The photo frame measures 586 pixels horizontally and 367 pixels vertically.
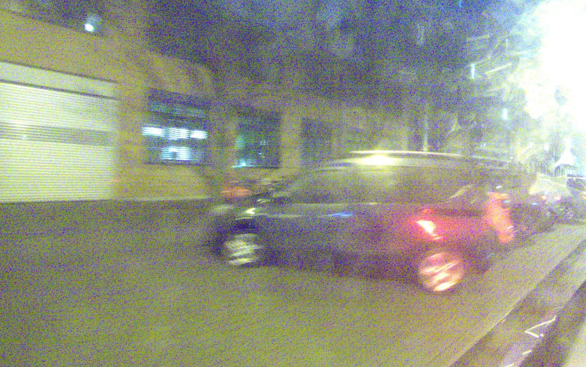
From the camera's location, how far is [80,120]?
368 inches

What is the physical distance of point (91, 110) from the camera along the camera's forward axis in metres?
9.53

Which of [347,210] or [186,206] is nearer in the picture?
[347,210]

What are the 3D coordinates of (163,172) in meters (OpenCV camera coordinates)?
(-4.62, -0.38, 10.88)

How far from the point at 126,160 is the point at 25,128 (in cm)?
264

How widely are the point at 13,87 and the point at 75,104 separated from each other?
1423 millimetres

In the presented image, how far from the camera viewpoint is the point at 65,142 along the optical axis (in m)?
9.15

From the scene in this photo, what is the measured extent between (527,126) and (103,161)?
51.6 meters

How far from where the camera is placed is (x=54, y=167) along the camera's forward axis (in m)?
8.99

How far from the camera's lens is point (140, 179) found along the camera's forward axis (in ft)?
34.0

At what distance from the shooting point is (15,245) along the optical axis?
16.1 feet

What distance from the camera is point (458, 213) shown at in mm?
3974

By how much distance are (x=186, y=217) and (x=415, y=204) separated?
5808 millimetres

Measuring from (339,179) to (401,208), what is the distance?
91cm

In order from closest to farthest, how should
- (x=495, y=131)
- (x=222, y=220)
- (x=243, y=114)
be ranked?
(x=222, y=220) → (x=243, y=114) → (x=495, y=131)

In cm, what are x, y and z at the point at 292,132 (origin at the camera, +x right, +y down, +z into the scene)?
(-4, -240, 1473)

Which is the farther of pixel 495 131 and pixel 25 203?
pixel 495 131

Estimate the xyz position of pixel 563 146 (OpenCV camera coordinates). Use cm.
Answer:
(5461, -721, 6212)

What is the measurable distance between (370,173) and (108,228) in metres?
5.48

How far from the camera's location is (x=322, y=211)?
4.44 m

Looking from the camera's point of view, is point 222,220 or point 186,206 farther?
point 186,206

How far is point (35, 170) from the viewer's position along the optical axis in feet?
28.6

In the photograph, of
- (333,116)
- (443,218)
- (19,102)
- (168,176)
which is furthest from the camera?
(333,116)
